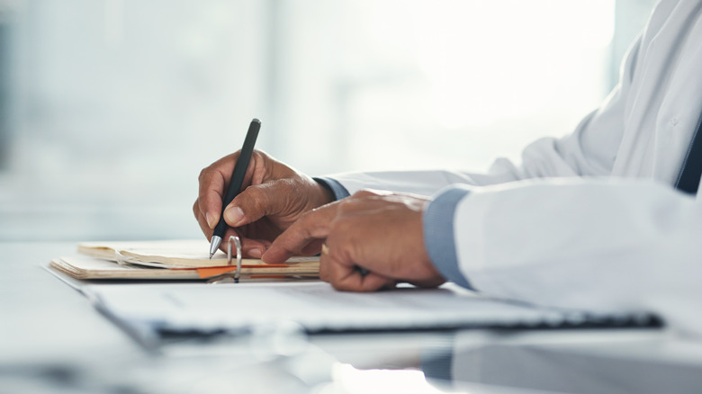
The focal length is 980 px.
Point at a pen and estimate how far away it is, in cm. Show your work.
Location: (235, 182)
Edge pixels: (210, 257), (256, 119)
Apparent size = sqrt((256 - 210)**2 + (257 - 119)**2) = 145 px
Real size ~ 13.0 cm
Distance = focal length * real size / apparent size = 980 * 13.0 / 145 = 87.9 cm
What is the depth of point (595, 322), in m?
0.52
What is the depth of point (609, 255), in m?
0.53
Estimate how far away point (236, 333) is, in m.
0.48
